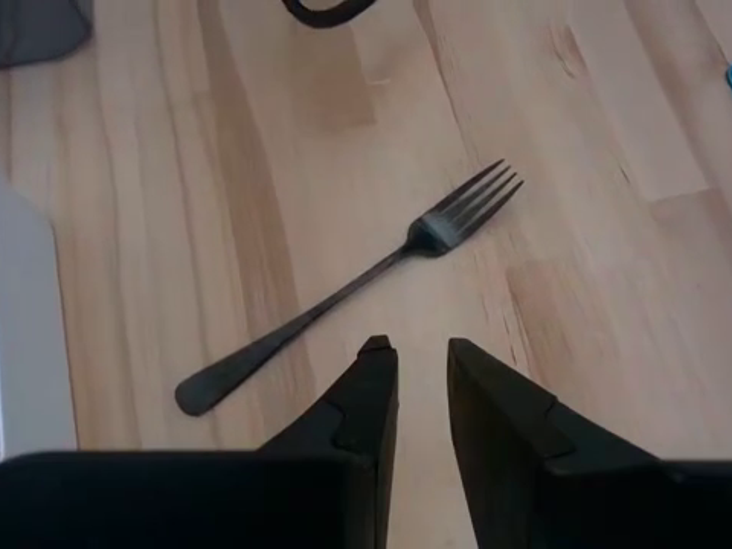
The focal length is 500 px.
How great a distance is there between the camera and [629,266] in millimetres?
261

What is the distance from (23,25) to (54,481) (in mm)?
377

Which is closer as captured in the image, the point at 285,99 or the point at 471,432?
the point at 471,432

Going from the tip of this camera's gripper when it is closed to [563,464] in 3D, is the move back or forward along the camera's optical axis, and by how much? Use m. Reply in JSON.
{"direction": "back", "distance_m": 0.052}

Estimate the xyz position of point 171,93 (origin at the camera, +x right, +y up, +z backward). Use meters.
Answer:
(-0.115, 0.108, -0.300)

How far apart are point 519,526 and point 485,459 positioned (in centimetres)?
1.4

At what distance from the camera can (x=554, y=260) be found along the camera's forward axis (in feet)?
0.862

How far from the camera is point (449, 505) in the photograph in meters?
0.225

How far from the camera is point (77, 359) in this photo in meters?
0.250

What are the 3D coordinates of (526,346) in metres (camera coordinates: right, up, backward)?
(0.082, -0.037, -0.248)

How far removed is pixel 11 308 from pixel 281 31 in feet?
0.714

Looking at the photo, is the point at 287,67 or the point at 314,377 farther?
the point at 287,67

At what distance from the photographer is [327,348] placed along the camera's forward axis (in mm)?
249

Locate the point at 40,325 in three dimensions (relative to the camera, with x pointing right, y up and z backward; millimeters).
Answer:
(-151, -24, -234)

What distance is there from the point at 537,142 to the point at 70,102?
0.276 meters

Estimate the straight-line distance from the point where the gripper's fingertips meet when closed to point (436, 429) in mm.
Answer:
139

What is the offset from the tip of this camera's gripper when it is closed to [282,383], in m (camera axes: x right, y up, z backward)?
(-0.056, -0.033, -0.135)

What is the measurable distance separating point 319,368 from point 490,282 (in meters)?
0.099

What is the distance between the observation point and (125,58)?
12.14 inches

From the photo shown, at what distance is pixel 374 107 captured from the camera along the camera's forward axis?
295mm

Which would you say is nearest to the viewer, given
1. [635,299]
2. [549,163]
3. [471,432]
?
[471,432]

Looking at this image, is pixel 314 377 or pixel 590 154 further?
pixel 590 154

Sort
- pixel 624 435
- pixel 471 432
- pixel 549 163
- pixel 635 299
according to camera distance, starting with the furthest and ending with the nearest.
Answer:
1. pixel 549 163
2. pixel 635 299
3. pixel 624 435
4. pixel 471 432

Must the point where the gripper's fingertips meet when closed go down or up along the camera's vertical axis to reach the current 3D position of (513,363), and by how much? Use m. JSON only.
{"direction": "down", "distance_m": 0.025}

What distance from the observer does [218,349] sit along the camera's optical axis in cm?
25.0

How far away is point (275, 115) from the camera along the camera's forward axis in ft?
0.964

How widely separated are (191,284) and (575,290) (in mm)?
202
